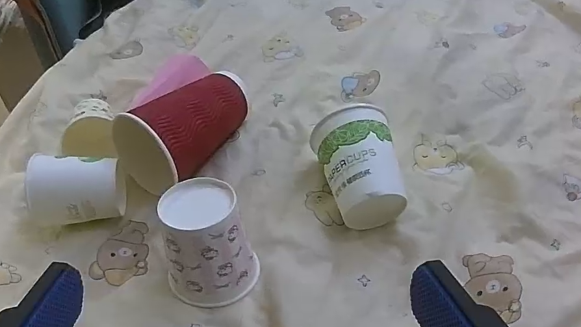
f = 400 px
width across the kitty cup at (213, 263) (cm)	6
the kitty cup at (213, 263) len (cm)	9
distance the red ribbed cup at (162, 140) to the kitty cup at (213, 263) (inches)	5
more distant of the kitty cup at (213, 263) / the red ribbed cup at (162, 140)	red ribbed cup
